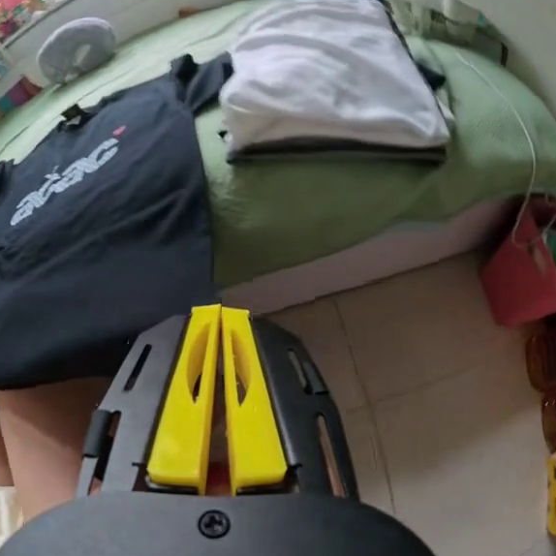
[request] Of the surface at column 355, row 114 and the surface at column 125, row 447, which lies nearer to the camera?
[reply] The surface at column 125, row 447 sits closer.
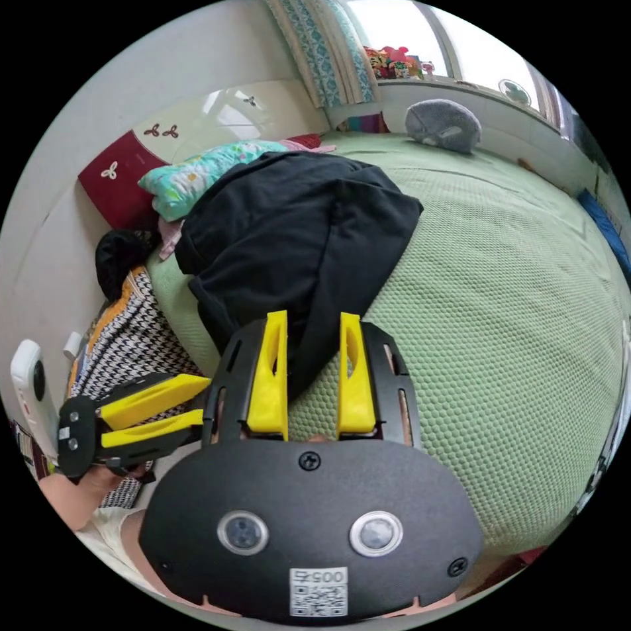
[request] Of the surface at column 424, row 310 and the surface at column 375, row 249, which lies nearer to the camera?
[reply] The surface at column 424, row 310 sits closer.
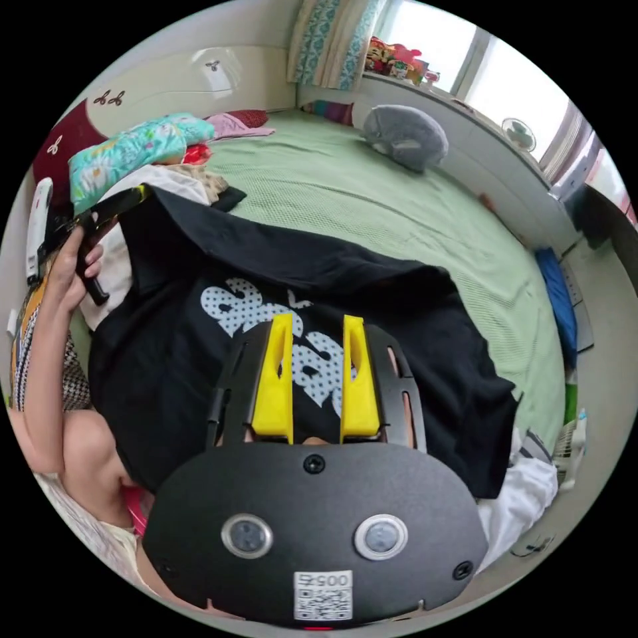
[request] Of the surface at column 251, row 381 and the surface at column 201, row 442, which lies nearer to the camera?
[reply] The surface at column 251, row 381 sits closer.
